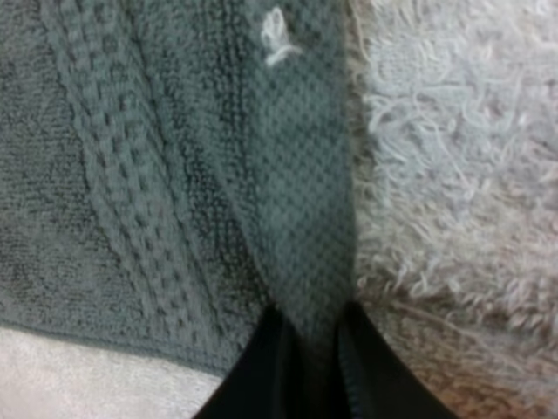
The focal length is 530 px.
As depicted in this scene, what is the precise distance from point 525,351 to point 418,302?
0.065 ft

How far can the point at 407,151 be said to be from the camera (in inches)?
3.64

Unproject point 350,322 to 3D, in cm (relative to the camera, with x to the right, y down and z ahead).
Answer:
(1.2, 1.9, 9.7)

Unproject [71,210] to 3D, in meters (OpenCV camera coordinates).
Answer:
(-0.059, -0.002, 0.147)

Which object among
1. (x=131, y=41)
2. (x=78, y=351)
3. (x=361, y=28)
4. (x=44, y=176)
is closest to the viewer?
(x=361, y=28)

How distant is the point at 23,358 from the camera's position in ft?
0.657

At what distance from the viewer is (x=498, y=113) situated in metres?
0.084

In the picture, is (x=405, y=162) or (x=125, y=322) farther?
(x=125, y=322)

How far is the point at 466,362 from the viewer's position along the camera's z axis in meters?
0.102

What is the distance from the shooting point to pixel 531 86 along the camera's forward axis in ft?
0.264

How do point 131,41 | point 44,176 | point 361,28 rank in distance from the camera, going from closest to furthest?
point 361,28 → point 131,41 → point 44,176

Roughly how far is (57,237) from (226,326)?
60mm

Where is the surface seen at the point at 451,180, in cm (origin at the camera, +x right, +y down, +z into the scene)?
(2.8, -0.6, 9.1)

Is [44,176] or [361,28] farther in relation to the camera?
[44,176]

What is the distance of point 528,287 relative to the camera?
9.0cm

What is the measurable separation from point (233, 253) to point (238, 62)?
0.044 metres

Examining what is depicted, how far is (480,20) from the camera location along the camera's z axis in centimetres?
8.1

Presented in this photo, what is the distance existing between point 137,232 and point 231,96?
0.052 meters

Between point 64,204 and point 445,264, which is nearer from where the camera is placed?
point 445,264

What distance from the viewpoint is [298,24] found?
0.302ft

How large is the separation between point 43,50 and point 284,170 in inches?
2.70

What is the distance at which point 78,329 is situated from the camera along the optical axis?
0.176 m

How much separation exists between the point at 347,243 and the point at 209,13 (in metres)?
0.050
